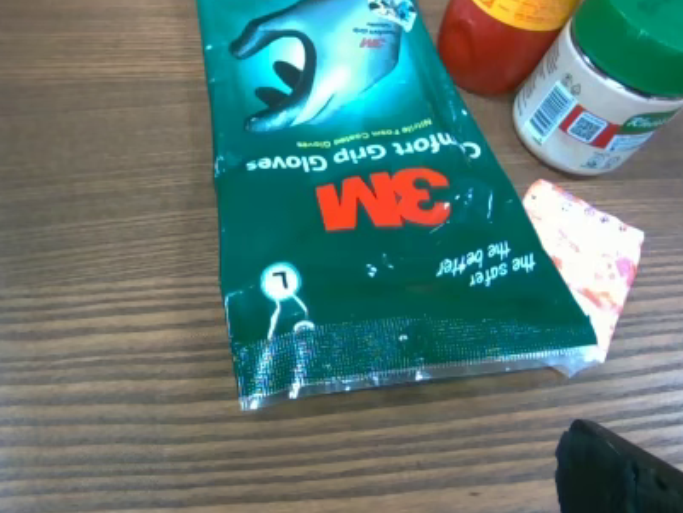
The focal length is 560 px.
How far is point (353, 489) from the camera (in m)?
0.209
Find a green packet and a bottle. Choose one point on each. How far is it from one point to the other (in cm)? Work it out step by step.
Green packet: at (392, 285), depth ≈ 22.0 cm
Bottle: at (656, 33), depth ≈ 23.0 cm
Difference across the image ≈ 15.5 cm
Depth difference = 23.0 - 22.0 = 1.0 cm
Straight-line distance = √(difference across the image² + depth difference²) = √(15.5² + 1.0²) = 15.5 cm
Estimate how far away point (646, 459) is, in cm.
7.7
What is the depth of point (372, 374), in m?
0.210
